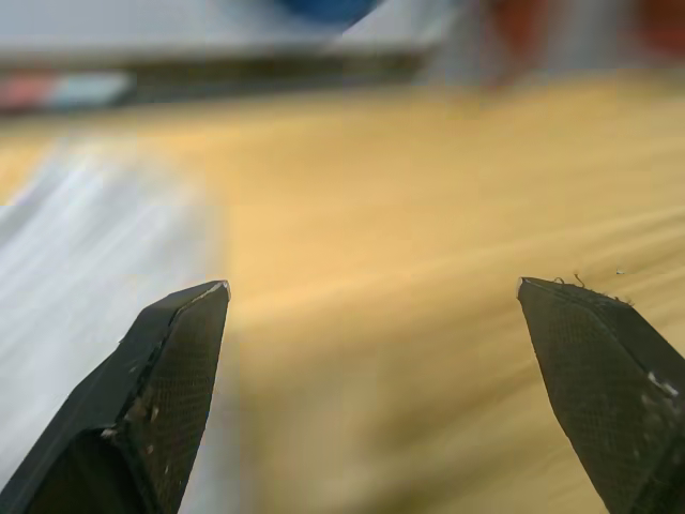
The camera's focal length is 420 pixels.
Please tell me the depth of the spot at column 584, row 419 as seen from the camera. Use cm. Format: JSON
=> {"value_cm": 7.6}
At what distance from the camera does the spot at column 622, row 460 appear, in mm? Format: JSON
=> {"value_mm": 65}
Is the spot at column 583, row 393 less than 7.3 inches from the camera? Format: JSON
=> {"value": true}
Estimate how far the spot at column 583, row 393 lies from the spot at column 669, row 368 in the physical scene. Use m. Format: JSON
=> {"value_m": 0.017}
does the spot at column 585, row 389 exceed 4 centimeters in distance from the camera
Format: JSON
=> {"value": true}
